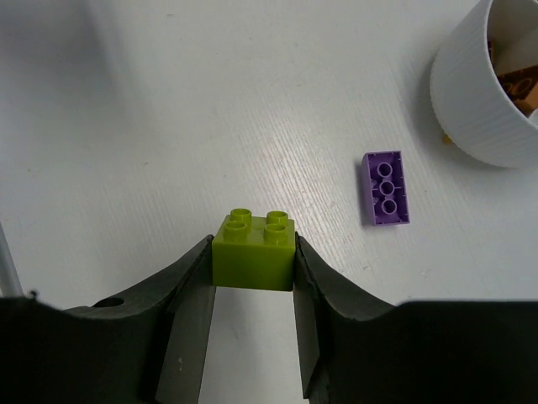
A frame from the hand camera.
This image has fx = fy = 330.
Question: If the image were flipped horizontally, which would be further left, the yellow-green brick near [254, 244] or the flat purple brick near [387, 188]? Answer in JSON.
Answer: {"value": "the flat purple brick"}

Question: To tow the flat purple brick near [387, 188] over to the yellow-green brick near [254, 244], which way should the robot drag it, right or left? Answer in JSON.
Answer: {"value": "left"}

